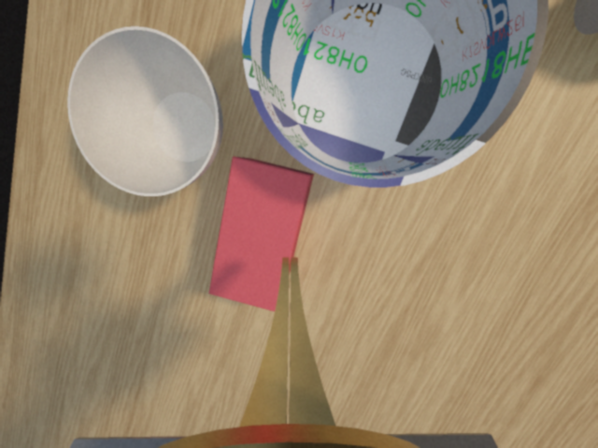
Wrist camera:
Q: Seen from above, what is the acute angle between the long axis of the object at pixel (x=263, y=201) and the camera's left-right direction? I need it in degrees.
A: 77 degrees
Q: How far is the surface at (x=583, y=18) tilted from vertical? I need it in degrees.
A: 0 degrees
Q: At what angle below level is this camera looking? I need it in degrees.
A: 77 degrees
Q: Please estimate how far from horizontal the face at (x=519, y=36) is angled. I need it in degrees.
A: 87 degrees
